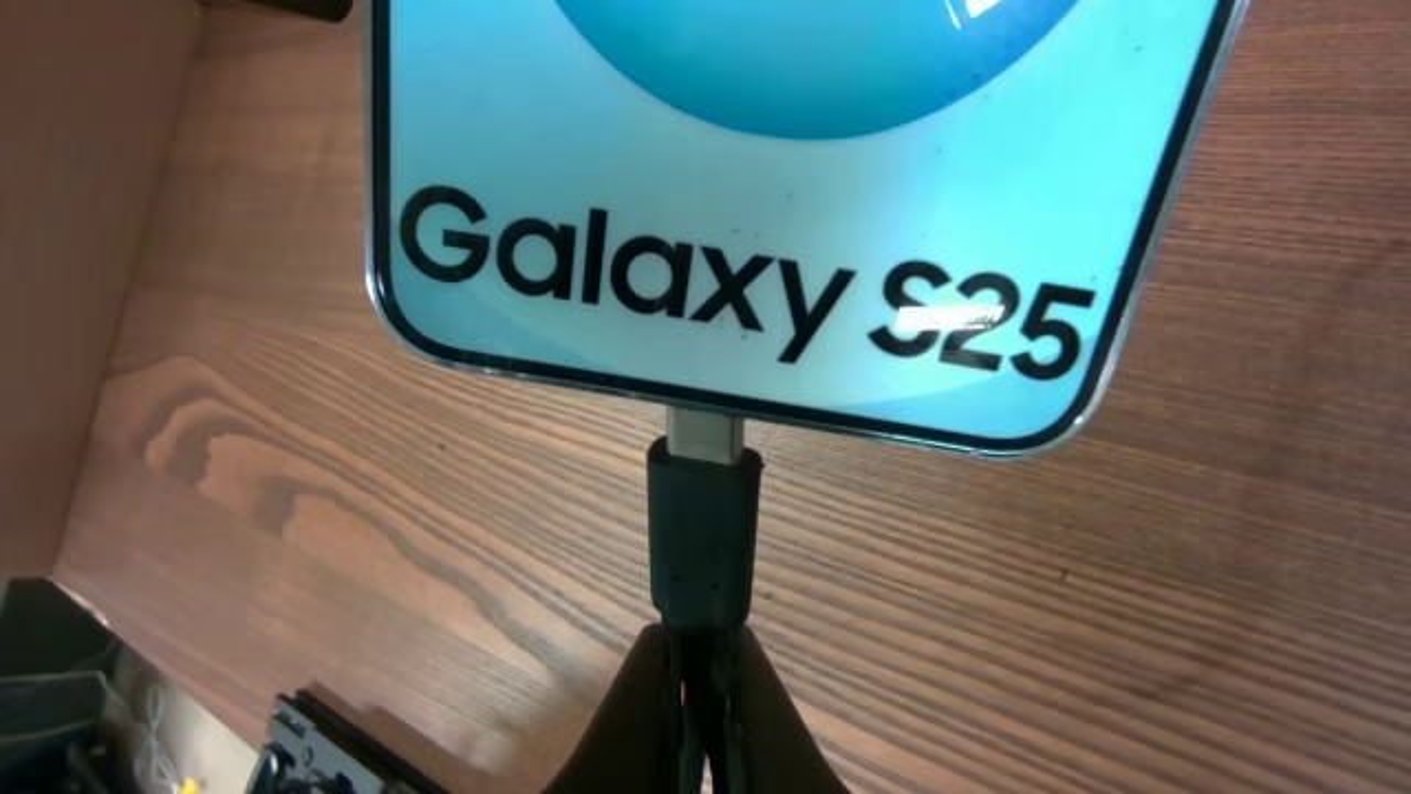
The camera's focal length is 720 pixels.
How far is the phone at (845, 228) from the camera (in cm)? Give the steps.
True span ~ 7.0 cm
Edge pixels: (371, 228), (1160, 228)
Span in pixels = 1160 - 371 = 789 px
Distance = focal length * true span / span in pixels = 720 * 7.0 / 789 = 6.4 cm
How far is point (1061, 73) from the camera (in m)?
0.057
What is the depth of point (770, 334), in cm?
6.7
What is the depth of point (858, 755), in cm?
30.1
